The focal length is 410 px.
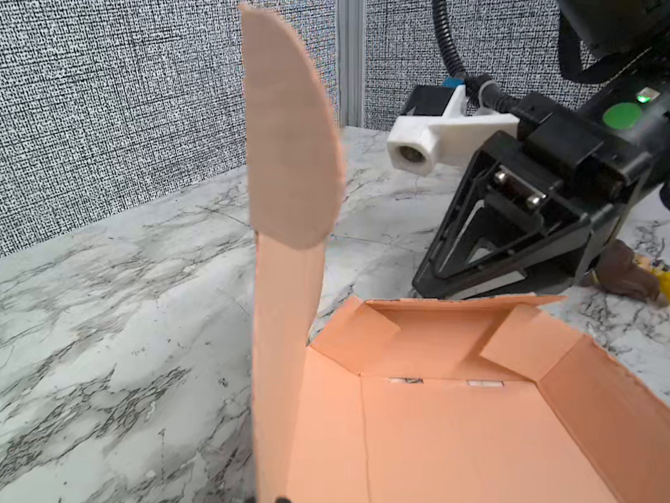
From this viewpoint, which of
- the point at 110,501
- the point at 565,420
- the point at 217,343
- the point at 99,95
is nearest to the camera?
the point at 110,501

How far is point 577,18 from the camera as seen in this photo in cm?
24.9

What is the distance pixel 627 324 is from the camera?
0.307m

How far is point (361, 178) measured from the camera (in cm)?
55.7

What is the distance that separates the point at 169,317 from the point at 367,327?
0.542 ft

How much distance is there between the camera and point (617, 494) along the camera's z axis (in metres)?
0.193

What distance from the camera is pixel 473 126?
0.845ft

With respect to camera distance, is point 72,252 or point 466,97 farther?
point 72,252

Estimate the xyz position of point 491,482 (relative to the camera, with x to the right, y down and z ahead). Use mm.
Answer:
(72, 103, 204)

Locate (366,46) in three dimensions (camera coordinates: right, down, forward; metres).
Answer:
(0.048, -0.348, 0.803)

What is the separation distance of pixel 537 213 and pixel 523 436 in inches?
4.17

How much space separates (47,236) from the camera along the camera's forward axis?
1.566 feet

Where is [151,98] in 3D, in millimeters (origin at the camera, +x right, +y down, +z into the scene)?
(-260, -201, 556)

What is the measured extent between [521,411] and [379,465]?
86 millimetres

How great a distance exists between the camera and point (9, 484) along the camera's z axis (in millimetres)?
186

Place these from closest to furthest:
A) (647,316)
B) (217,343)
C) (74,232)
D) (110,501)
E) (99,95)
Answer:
(110,501) < (217,343) < (647,316) < (74,232) < (99,95)

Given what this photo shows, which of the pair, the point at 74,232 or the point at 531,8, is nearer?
the point at 74,232

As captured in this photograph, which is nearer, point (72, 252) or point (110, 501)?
point (110, 501)

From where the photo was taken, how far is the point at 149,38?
53.8 cm

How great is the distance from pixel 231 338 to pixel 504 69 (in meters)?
0.591

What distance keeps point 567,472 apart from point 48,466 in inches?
10.42

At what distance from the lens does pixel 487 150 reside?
24.1 cm

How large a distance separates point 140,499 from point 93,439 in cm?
5.3
